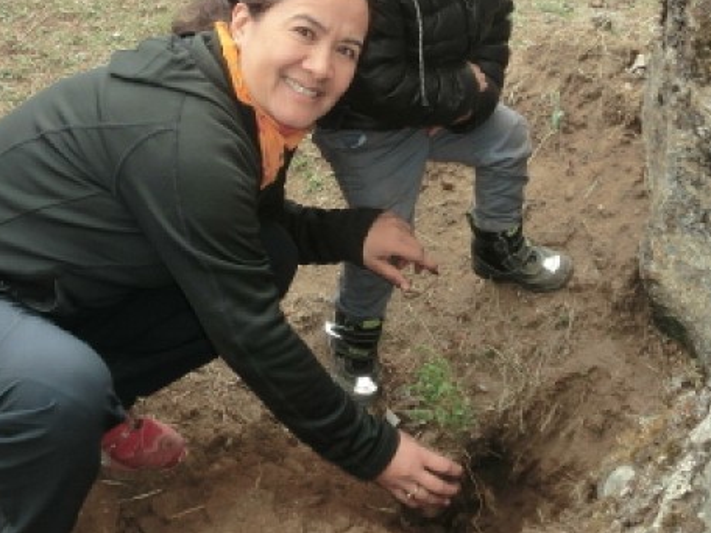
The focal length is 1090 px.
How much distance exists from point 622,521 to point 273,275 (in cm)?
100

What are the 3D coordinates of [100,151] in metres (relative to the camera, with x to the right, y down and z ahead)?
(-0.58, -0.26, 2.44)

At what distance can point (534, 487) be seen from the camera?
3.43 metres

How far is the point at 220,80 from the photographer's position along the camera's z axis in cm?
247

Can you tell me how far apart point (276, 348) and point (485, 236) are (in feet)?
5.69

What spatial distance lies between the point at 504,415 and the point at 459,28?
128 centimetres

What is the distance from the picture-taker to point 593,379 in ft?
12.1

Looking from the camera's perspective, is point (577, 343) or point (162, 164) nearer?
point (162, 164)

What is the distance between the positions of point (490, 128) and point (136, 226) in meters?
1.58

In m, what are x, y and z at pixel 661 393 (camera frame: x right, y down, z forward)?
(0.98, 0.40, 3.56)

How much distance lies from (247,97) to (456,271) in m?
1.92

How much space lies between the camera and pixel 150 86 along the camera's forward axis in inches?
95.3

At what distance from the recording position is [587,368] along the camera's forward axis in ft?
12.2

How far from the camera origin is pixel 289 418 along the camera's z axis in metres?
2.49

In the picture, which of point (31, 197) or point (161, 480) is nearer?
point (31, 197)

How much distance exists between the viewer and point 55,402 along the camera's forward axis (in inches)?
92.3

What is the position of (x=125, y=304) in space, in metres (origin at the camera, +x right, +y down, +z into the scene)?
(-0.60, 0.10, 2.83)

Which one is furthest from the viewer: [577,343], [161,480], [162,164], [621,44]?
[621,44]

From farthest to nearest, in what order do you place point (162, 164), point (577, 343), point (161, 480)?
1. point (577, 343)
2. point (161, 480)
3. point (162, 164)

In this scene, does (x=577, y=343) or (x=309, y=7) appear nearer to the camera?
(x=309, y=7)

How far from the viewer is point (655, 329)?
12.4ft

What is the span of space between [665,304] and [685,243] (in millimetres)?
256

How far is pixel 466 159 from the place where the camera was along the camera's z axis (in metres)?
3.78
